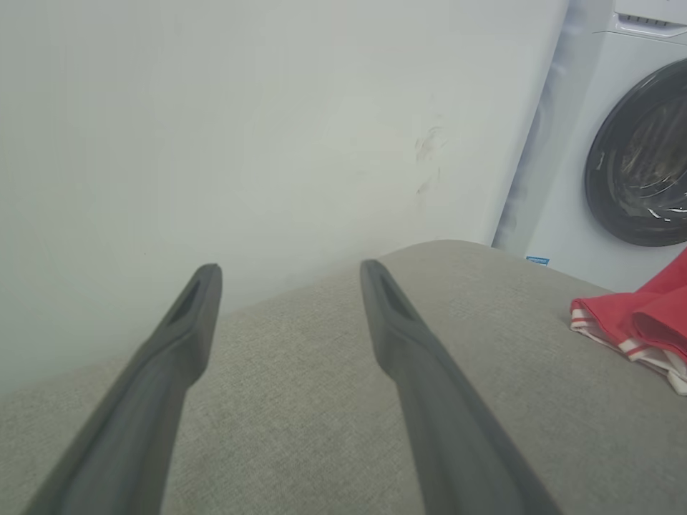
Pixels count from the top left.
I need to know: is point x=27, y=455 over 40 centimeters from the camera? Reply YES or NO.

NO

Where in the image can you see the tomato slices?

The camera can't see the tomato slices from here.

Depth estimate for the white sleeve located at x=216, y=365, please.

This image doesn't seem to have a white sleeve in it.

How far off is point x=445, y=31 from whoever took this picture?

Somewhere near 61.4 centimeters.

